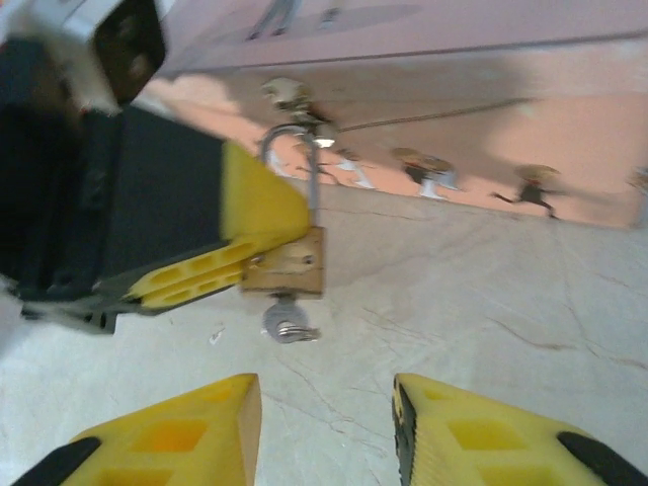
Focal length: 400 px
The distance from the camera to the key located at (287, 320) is 15 cm.
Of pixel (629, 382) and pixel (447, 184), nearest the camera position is pixel (629, 382).
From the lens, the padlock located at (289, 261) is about 14 cm away.
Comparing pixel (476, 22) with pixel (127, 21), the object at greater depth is pixel (127, 21).
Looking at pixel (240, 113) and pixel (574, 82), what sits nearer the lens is pixel (574, 82).
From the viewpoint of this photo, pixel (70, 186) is 12 cm away.
